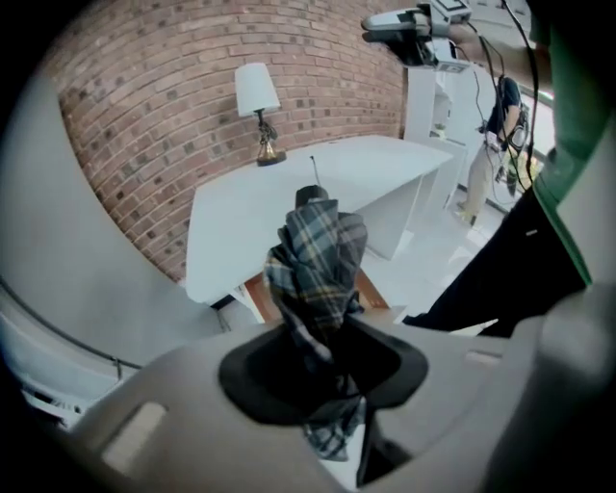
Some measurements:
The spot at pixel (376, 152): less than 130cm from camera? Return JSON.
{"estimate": true}
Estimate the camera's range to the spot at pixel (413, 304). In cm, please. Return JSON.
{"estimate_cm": 79.1}
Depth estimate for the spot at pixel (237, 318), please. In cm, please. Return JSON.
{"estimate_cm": 88.4}
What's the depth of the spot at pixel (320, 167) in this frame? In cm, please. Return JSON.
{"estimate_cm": 44.3}
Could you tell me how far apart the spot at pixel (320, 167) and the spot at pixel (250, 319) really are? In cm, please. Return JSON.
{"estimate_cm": 99.2}
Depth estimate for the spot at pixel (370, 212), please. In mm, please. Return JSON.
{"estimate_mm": 969}
